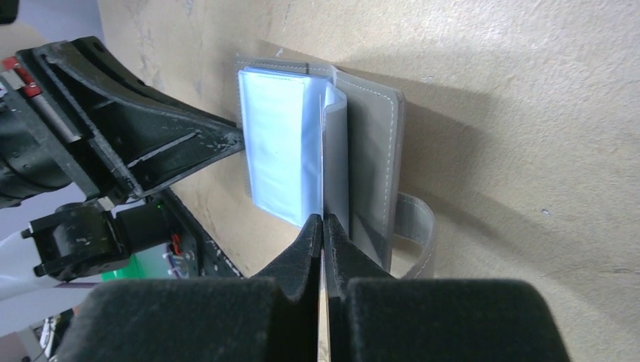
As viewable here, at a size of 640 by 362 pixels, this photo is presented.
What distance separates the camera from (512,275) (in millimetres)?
138

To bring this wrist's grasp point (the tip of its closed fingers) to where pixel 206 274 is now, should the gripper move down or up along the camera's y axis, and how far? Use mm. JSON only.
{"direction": "down", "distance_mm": 102}

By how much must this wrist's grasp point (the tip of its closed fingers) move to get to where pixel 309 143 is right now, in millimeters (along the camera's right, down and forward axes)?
(-7, -39, 32)

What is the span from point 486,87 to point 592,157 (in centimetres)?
4.3

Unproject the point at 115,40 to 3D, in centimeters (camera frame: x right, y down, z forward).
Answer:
(-31.0, -21.5, 47.5)

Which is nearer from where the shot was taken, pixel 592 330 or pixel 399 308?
pixel 399 308

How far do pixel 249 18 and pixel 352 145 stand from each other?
0.460 ft

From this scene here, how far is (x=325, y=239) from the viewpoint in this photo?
0.375 ft

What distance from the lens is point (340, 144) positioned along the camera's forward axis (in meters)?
0.14

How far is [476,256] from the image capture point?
0.486 ft

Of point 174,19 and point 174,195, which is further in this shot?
point 174,195

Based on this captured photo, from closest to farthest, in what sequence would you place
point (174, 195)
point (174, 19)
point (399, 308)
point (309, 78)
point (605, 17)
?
point (399, 308) < point (605, 17) < point (309, 78) < point (174, 19) < point (174, 195)

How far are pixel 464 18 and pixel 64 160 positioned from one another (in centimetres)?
22.3

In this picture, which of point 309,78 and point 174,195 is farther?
point 174,195

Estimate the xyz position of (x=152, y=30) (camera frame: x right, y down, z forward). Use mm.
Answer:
(-191, -172, 357)

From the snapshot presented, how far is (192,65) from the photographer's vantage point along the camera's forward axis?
0.31 metres

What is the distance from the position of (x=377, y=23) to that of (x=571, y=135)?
3.71 inches

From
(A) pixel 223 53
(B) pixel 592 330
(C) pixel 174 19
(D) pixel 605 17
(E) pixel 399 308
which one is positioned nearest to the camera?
(E) pixel 399 308

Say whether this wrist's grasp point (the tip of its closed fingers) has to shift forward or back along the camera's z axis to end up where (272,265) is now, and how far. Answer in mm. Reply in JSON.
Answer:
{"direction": "back", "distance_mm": 62}

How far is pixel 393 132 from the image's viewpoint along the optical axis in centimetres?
12.3

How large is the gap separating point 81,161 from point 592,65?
0.25m

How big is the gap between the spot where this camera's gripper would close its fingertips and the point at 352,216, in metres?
0.02

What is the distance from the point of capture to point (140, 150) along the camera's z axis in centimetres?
21.6

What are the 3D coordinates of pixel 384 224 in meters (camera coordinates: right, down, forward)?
(0.025, 0.016, 0.139)

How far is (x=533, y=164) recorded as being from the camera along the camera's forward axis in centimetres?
12.1

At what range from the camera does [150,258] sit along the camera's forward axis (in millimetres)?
634

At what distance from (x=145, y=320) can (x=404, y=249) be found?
0.524ft
